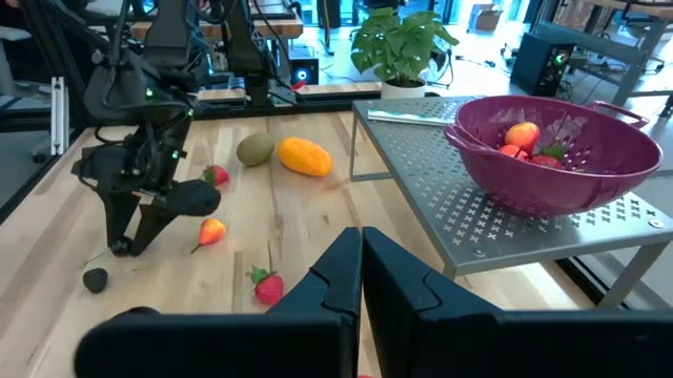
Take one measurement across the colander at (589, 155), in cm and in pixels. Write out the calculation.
True size ≈ 14.4 cm
Opposite edges: (461, 155), (661, 155)
Size in the image = 661 - 461 = 200 px
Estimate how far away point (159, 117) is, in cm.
38.0
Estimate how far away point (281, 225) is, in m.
0.48
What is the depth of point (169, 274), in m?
0.41
